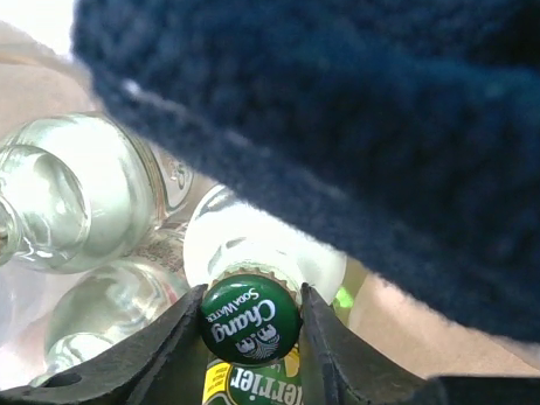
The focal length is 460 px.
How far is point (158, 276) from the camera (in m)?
0.20
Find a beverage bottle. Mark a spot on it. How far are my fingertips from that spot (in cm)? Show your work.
Where the fingertips would meet: pixel (253, 295), depth ≈ 14.9 cm
Beverage bottle: pixel (71, 189), depth ≈ 16.2 cm
Ahead = object depth − fingertip depth = 16.2 − 14.9 = 1.3 cm
Right of the fingertips ≈ -6.5 cm
Down from the fingertips ≈ -3.6 cm
Total distance = √(ahead² + right² + down²) = √(1.3² + (-6.5)² + (-3.6)²) = 7.5 cm
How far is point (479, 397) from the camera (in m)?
0.03
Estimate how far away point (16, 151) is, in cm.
15.7
